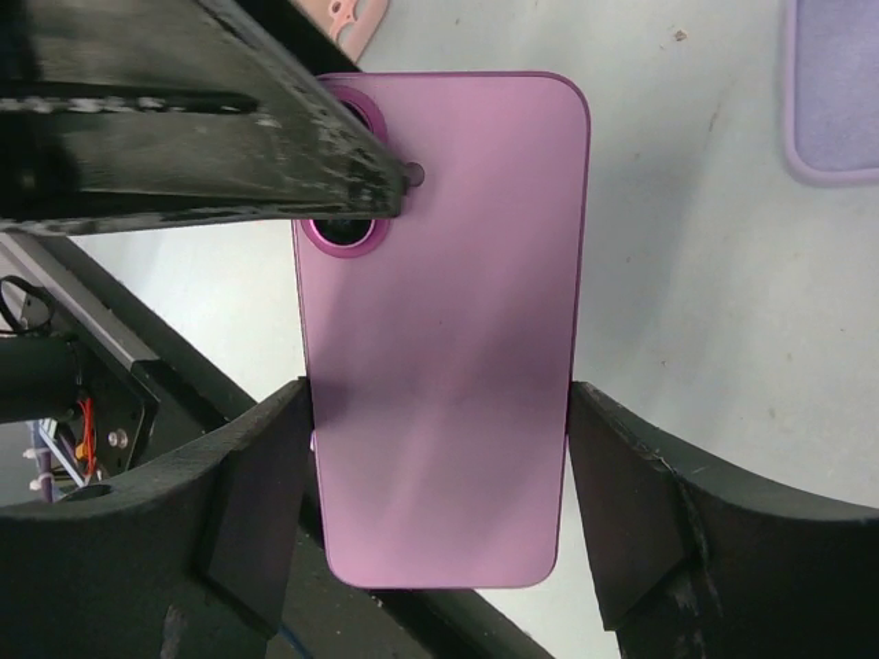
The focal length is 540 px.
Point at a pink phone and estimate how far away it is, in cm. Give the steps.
Pixel: (441, 308)
Opposite edges: (302, 321), (573, 338)
Size in pixels = sqrt((573 - 302)^2 + (338 - 321)^2) = 272 px
Actual size ≈ 7.0 cm
Depth = focal length * actual size / size in pixels = 540 * 7.0 / 272 = 13.9 cm
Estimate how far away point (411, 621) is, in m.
0.266
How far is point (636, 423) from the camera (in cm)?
11.0
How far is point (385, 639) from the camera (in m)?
0.270
